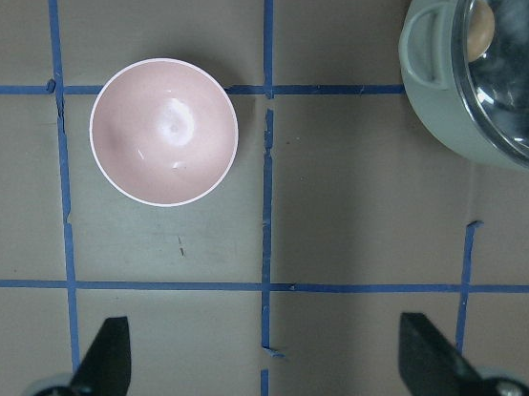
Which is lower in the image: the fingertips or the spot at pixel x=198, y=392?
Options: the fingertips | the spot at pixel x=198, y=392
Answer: the spot at pixel x=198, y=392
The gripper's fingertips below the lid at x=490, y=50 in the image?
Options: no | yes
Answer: yes
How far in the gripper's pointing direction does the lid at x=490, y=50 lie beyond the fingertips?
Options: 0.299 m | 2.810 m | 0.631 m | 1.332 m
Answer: 0.299 m
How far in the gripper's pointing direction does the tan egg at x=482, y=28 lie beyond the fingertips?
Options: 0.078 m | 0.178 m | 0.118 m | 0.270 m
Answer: 0.270 m
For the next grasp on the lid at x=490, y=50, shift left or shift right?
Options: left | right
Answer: right
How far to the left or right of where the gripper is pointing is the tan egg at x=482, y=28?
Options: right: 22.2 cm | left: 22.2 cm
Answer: right: 22.2 cm
